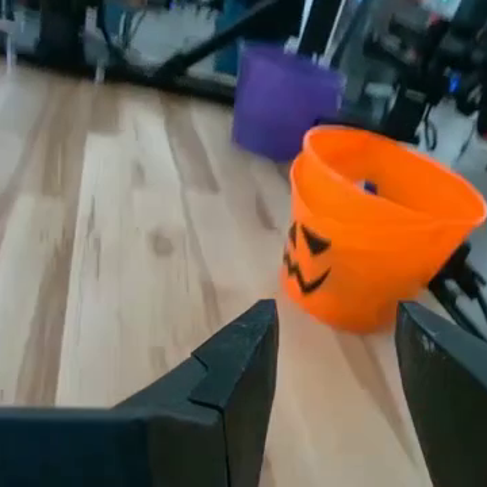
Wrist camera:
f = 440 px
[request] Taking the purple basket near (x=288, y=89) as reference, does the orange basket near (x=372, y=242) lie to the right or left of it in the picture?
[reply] Right
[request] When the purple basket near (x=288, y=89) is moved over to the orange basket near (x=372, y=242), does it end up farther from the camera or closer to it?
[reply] Closer
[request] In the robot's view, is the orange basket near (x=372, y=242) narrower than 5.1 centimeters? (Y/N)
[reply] N
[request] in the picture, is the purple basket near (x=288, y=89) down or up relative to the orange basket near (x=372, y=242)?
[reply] Up
